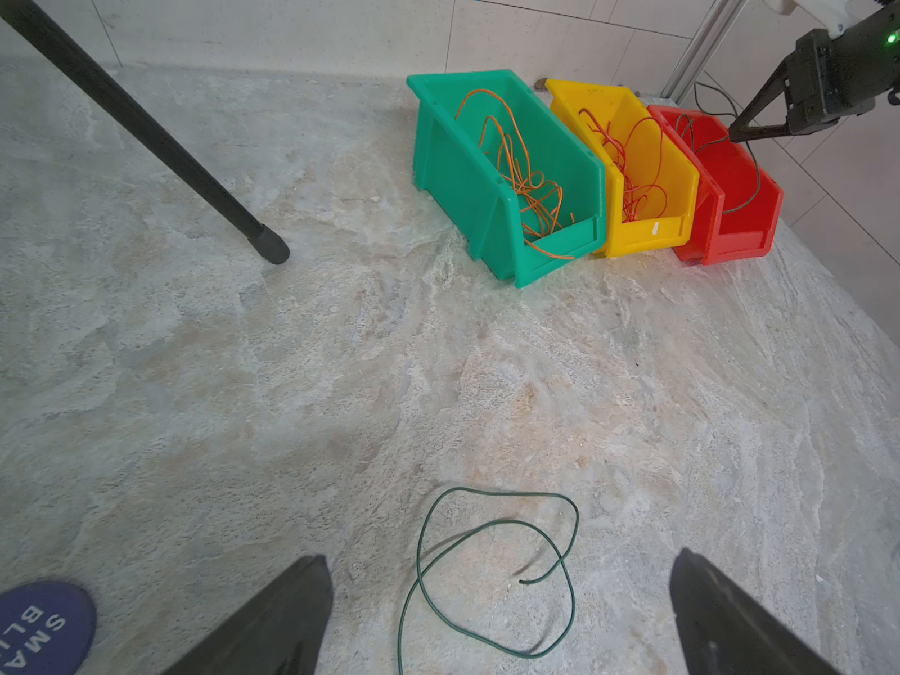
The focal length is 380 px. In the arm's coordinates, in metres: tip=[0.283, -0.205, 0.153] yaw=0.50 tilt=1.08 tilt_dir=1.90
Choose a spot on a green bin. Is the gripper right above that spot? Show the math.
Green bin: pixel (462, 175)
Spot straight below the gripper: (426, 597)
Error right in the image ~ -0.010 m (measured parallel to the ground, though from here the point appears right of the landing spot)
Error up in the image ~ 0.274 m
Image right, in the arm's axes = (cos(yaw), sin(yaw)) = (cos(0.50), sin(0.50)) = (0.878, 0.479)
Image up, in the arm's axes = (-sin(yaw), cos(yaw)) = (-0.479, 0.878)
Move = error right * image right + error up * image up = -0.010 * (0.878, 0.479) + 0.274 * (-0.479, 0.878) = (-0.140, 0.236) m
Target = tip + move = (0.283, -0.205) + (-0.140, 0.236) = (0.143, 0.031) m
Length of the move = sqrt((-0.140)**2 + 0.236**2) = 0.274 m
Lined up (within 0.02 m)? 0.274 >= 0.02, so no
